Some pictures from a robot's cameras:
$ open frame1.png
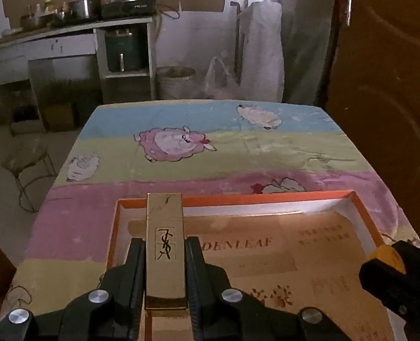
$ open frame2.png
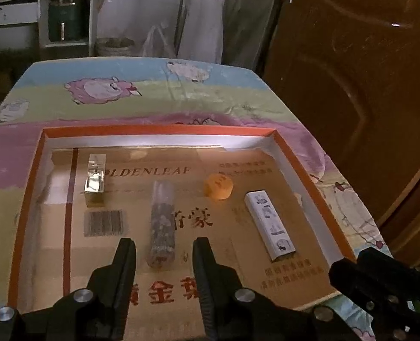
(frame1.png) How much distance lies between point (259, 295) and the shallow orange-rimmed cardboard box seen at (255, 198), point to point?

11.1cm

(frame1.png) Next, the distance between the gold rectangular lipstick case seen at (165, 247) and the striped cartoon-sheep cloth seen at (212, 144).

33.5cm

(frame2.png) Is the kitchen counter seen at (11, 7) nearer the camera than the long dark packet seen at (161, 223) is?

no

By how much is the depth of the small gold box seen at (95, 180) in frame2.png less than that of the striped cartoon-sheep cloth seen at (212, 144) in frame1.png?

20.7cm

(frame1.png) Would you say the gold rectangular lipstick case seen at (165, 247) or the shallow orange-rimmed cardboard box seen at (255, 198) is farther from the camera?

the shallow orange-rimmed cardboard box

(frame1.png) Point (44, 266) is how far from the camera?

22.8cm

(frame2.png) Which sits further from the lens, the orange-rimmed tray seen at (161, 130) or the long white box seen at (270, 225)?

the orange-rimmed tray

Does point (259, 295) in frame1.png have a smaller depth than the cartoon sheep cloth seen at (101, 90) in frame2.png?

yes

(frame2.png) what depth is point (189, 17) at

128.0cm

